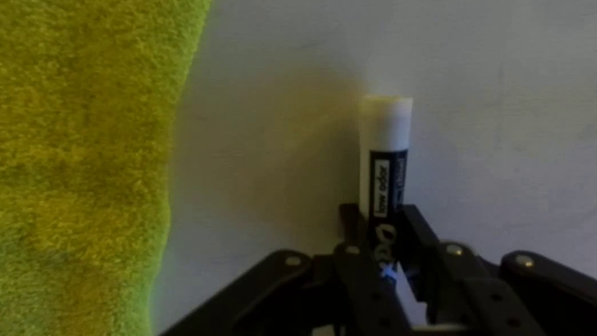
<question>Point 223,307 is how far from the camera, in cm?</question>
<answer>10.0</answer>
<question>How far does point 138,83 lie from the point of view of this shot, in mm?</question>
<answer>146</answer>
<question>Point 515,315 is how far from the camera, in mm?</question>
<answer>90</answer>
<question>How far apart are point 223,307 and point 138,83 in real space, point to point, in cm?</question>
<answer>8.6</answer>
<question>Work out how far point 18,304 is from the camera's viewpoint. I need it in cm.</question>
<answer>17.0</answer>
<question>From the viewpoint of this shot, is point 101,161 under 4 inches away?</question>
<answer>No</answer>
